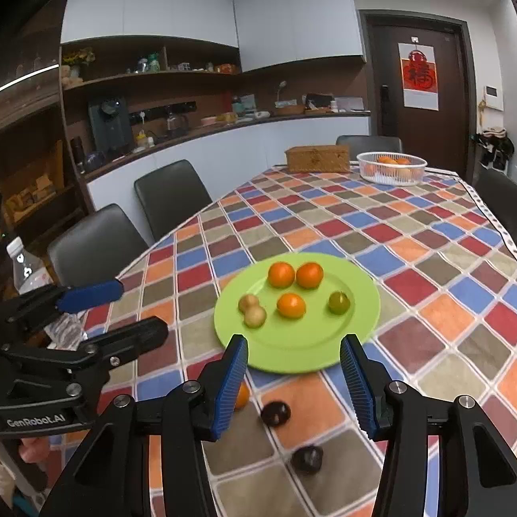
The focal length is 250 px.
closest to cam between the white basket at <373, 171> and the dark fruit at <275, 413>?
dark fruit

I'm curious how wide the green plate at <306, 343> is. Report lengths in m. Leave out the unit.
0.214

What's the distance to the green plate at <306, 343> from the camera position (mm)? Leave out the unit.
280

